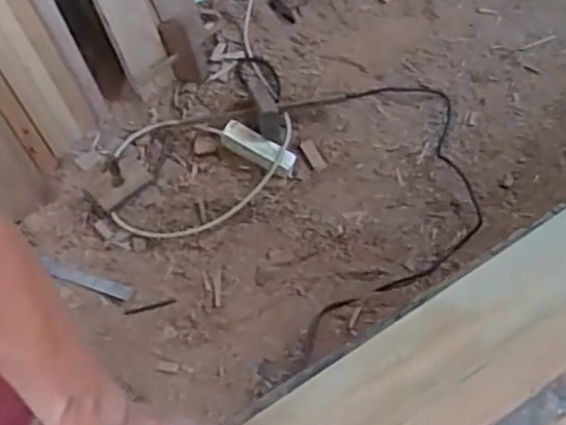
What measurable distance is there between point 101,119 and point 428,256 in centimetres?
74.6

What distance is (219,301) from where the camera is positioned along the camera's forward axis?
1.334 m

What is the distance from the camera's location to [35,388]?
48.2 centimetres

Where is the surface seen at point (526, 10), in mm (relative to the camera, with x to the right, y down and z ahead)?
(586, -484, 1608)

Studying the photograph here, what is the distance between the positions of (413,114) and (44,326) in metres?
1.154

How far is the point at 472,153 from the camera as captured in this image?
1.456 metres

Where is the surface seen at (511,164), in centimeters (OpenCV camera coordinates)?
(49.3, -10.5, 144.6)

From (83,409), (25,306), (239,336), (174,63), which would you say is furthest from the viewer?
(174,63)

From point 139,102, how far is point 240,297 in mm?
485

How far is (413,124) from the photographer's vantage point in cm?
148.5

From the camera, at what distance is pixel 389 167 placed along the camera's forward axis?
1.442m

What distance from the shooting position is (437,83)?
152.2 centimetres

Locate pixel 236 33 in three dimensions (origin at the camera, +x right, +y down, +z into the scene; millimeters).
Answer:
(-106, -412, 1580)

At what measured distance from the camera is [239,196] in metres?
1.390

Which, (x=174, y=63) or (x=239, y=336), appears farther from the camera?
(x=174, y=63)

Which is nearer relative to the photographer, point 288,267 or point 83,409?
point 83,409

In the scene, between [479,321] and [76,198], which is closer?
[479,321]

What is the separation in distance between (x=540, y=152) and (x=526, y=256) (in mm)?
877

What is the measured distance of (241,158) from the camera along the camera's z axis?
1.413m

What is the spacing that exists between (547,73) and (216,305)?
92.1 cm

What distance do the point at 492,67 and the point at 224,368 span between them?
90.0 centimetres

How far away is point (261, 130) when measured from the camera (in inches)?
55.87

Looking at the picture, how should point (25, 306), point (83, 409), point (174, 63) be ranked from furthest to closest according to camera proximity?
point (174, 63) → point (83, 409) → point (25, 306)
